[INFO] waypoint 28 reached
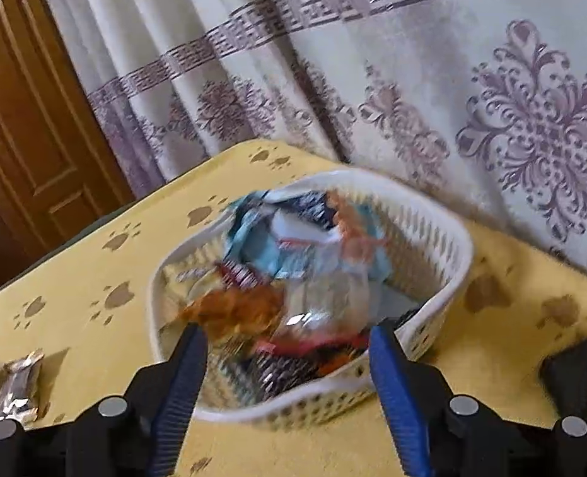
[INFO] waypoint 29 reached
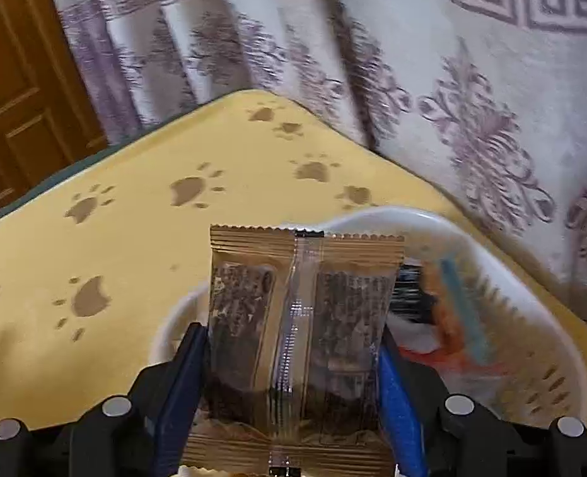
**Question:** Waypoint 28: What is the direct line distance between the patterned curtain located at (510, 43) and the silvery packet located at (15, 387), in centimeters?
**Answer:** About 47 cm

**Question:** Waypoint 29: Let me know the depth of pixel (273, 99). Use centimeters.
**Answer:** About 48 cm

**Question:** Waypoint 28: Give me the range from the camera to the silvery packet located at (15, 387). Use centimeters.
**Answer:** About 27 cm

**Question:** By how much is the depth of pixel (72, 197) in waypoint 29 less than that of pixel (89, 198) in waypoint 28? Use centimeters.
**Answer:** 83 cm

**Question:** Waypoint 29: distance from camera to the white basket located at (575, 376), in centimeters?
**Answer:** About 12 cm

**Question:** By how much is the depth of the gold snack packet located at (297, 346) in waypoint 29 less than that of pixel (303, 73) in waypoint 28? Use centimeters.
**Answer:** 31 cm

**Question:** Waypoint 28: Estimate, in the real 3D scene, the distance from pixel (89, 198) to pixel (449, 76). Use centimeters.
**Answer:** About 132 cm

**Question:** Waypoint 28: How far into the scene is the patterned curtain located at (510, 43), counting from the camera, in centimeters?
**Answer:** About 18 cm

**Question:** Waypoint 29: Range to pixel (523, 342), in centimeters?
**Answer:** About 16 cm

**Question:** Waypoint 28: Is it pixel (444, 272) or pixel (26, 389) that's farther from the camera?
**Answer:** Pixel (26, 389)

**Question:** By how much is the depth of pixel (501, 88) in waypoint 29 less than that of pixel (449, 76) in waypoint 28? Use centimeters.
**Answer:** 5 cm

